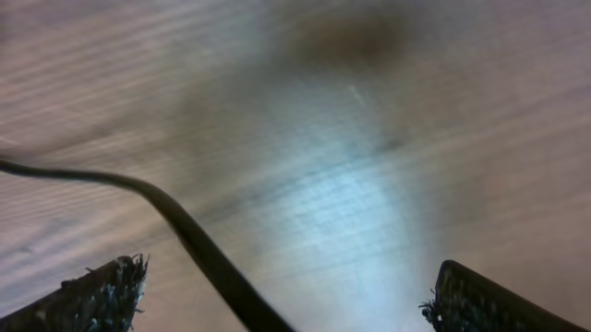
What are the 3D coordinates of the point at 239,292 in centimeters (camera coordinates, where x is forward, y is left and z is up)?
(17.9, 3.2, -7.7)

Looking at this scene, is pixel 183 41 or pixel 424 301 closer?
pixel 183 41

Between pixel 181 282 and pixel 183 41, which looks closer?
pixel 183 41

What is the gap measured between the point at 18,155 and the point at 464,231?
21.6 cm

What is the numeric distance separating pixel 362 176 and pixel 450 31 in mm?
65

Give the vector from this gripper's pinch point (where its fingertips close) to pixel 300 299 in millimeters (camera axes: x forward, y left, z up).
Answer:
(84, -5, -46)

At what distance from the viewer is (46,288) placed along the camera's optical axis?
0.612 feet

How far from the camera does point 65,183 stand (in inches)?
5.72

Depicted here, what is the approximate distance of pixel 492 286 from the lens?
0.239 feet

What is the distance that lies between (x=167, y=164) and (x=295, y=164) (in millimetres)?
58

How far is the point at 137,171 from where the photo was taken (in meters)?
0.140

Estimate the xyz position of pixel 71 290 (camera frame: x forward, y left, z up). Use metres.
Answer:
(0.069, 0.052, -0.029)

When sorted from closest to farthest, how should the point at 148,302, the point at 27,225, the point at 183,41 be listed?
the point at 183,41 < the point at 27,225 < the point at 148,302

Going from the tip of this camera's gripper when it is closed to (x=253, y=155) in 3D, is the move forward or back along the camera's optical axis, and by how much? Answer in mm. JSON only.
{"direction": "forward", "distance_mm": 37}

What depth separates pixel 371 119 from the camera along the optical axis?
0.121 metres

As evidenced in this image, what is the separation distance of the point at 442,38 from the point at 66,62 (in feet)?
0.467

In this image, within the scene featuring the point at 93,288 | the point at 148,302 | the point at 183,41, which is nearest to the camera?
the point at 93,288

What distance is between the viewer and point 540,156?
12.5 cm

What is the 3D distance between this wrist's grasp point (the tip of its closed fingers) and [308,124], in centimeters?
5.9

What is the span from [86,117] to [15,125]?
34 mm

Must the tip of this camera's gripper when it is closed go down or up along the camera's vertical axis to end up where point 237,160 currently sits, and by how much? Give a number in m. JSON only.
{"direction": "up", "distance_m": 0.036}

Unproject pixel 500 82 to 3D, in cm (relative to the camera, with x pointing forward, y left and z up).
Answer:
(11.1, -7.8, 3.1)

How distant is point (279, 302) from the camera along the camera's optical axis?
0.595 feet

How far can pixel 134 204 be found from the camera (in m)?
0.150

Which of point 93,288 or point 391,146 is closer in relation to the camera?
point 93,288

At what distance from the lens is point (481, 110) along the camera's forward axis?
0.117 meters
